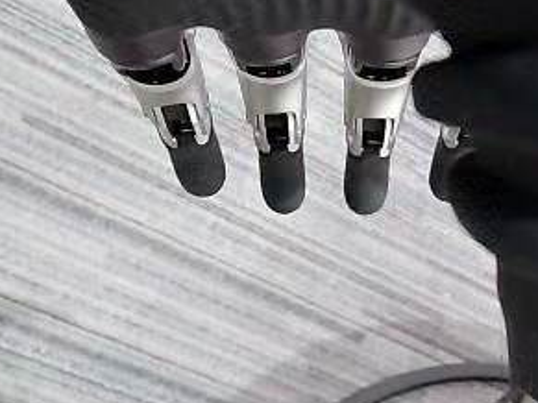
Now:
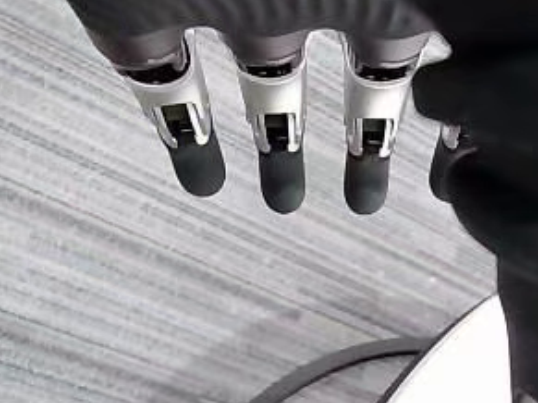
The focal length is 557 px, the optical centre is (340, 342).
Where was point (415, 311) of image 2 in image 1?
[481, 335]
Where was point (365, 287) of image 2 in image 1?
[429, 310]
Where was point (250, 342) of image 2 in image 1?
[312, 363]
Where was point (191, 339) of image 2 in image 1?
[254, 358]
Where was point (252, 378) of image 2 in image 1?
[312, 399]
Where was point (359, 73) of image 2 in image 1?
on the gripper
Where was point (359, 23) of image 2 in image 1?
on the gripper
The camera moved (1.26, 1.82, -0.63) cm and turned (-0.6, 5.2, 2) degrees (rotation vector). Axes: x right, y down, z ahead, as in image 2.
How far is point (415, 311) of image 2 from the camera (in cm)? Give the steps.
In image 1: (481, 335)
Lens distortion: small
Corrected for the turn = (481, 335) rotated by (0.6, -5.2, -2) degrees = (428, 325)
Disparity in y = 325 - 311 = 14 px
Pixels from centre = 325 - 342 = -17 px
Depth = (focal length * move down - pixels from centre * move ahead) / disparity = (557 * 1.82 - (-17) * (-0.63)) / 14 = (1013.74 - 10.71) / 14 = 1003.03 / 14 = 71.6 cm
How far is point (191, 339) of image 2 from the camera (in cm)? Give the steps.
In image 1: (254, 358)
Lens distortion: small
Corrected for the turn = (254, 358) rotated by (0.6, -5.2, -2) degrees = (202, 356)
Disparity in y = 356 - 339 = 17 px
Pixels from centre = 356 - 342 = 14 px
Depth = (focal length * move down - pixels from centre * move ahead) / disparity = (557 * 1.82 - 14 * (-0.63)) / 17 = (1013.74 - (-8.82)) / 17 = 1022.56 / 17 = 60.2 cm
